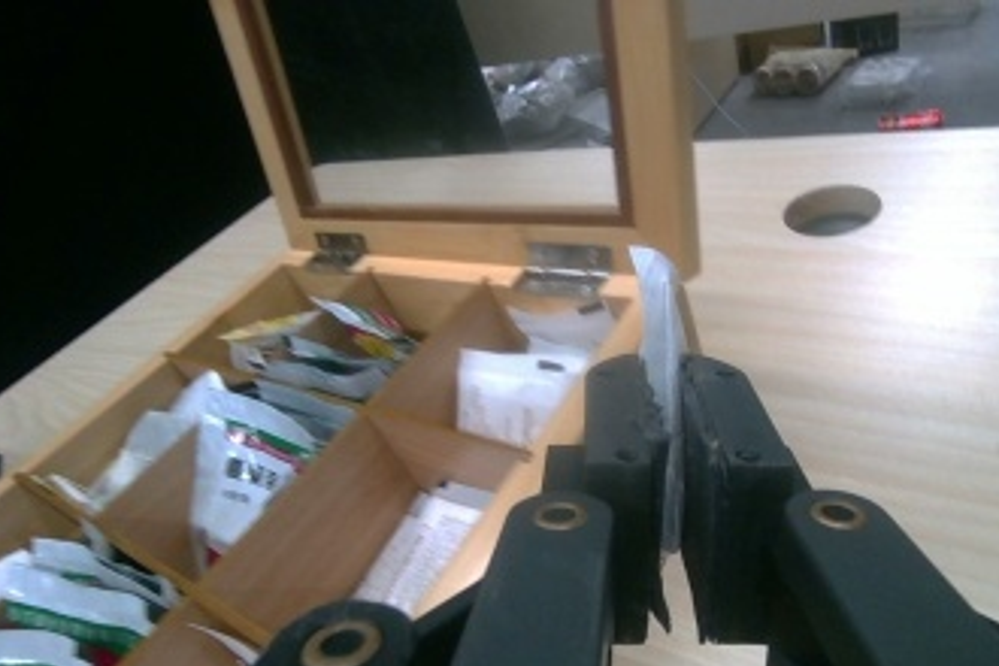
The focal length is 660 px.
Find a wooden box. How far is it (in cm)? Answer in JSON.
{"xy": [458, 225], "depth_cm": 26.4}
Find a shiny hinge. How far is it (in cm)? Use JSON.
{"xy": [570, 267], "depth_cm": 24.0}
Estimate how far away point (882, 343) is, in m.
0.271
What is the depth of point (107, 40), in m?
0.821
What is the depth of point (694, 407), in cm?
9.0
